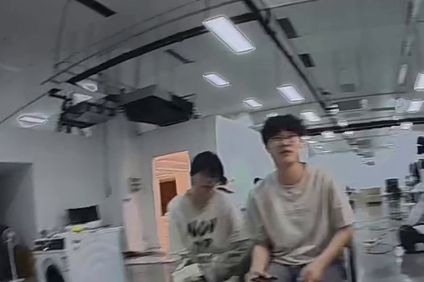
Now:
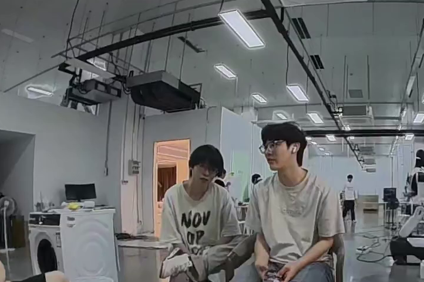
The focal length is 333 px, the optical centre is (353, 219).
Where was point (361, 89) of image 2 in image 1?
[353, 83]
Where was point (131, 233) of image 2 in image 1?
[137, 250]
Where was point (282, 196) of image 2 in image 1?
[286, 196]
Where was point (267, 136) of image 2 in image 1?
[265, 136]
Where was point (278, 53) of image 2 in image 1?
[267, 55]
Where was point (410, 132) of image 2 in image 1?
[407, 121]
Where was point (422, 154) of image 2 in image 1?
[422, 141]
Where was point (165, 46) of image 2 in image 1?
[154, 60]
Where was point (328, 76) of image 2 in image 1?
[319, 73]
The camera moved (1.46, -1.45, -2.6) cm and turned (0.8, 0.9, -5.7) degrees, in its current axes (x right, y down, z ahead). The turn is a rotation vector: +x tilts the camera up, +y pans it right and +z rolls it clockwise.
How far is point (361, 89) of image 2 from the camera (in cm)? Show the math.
In image 1: (353, 83)
Lens distortion: too large to triangulate
Depth: about 798.5 cm
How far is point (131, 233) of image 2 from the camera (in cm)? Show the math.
In image 1: (137, 250)
Lens distortion: too large to triangulate
Depth: about 636.4 cm
